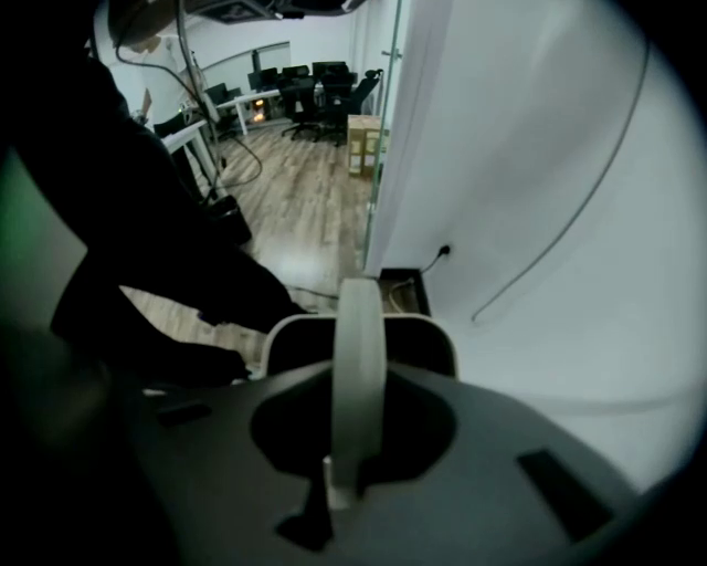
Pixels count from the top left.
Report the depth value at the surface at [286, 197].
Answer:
It's about 122.8cm away.
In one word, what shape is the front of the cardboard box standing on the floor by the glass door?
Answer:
Rectangular
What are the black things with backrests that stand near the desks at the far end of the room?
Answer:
They are office chairs.
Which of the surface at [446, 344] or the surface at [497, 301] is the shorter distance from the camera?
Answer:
The surface at [446, 344], by the look of it.
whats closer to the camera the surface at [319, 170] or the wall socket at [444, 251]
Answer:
The wall socket at [444, 251] is closer.
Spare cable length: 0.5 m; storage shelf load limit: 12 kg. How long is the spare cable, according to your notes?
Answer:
0.5 m
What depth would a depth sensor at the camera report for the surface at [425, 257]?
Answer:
Roughly 71.5cm from the viewpoint.
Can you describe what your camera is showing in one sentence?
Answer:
A wide, dark-edged view past a grey surface with a pale upright bar shows someone in dark clothing on the left, a white wall on the right, and an office with desks and chairs beyond.
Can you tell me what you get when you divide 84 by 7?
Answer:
Dividing 84 by 7 gives 12.
